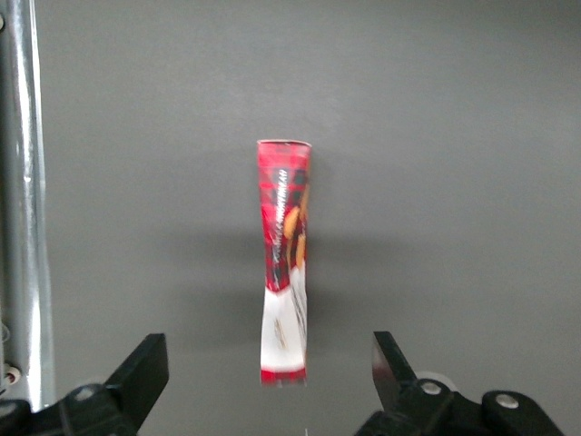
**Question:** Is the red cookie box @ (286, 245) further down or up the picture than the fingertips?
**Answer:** up

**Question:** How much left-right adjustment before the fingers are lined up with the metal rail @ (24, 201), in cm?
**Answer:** left 27.9cm

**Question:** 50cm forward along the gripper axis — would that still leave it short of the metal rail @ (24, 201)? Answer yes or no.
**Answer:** no

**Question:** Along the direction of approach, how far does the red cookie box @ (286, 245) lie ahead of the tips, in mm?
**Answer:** 131mm

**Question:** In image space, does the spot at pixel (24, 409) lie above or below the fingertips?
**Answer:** below

